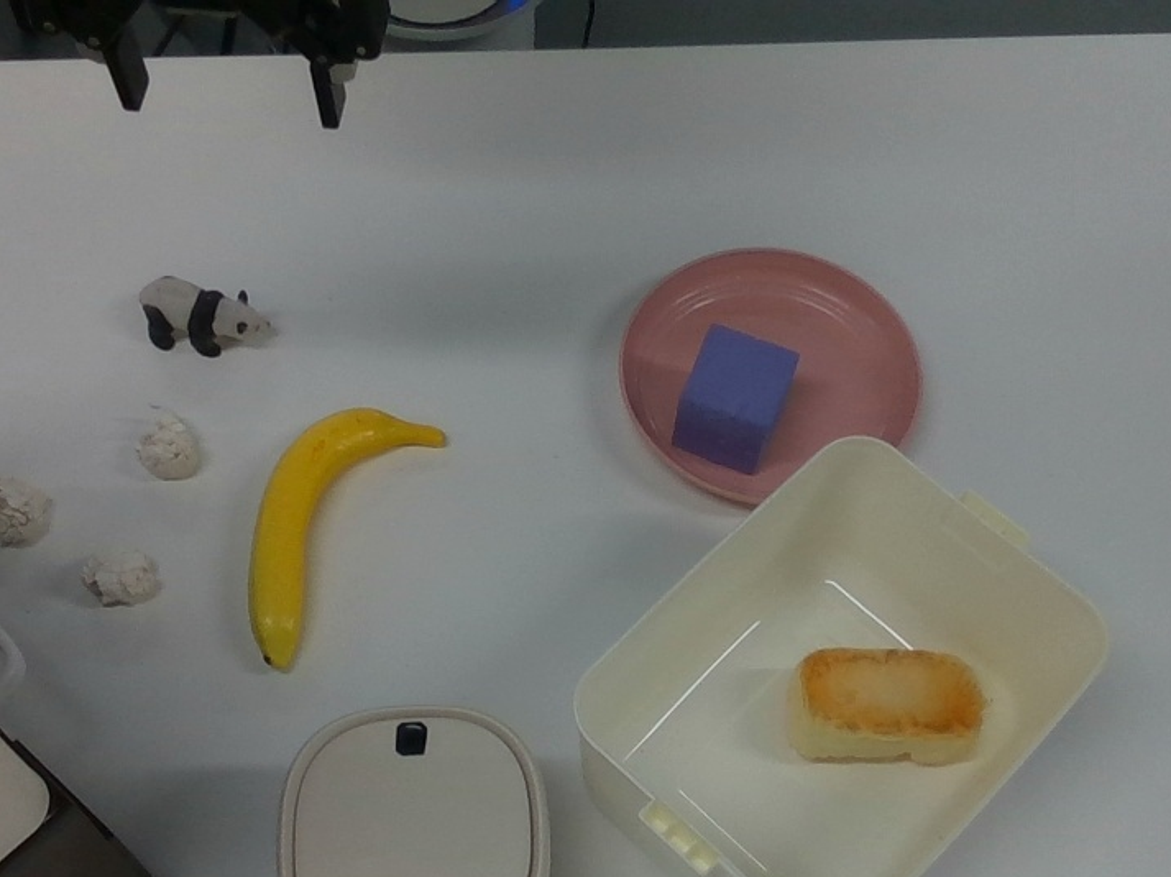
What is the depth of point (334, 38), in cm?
61.5
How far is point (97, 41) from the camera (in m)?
0.627
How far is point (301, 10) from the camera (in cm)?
60.8
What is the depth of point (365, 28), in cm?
60.0
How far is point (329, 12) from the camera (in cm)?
62.1
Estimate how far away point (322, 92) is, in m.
0.637
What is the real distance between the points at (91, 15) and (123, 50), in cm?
2.2
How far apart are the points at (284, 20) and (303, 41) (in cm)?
1.3
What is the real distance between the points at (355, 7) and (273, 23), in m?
0.035
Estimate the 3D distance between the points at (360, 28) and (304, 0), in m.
0.032
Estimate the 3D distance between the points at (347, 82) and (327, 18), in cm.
2.9
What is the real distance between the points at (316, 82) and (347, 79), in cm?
1.7
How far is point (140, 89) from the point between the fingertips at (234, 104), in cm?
4.2
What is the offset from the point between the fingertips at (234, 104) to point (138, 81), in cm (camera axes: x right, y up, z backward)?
-4.2, 0.9, 0.4
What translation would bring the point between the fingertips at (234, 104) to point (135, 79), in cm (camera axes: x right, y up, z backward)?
-4.2, 0.8, 1.0
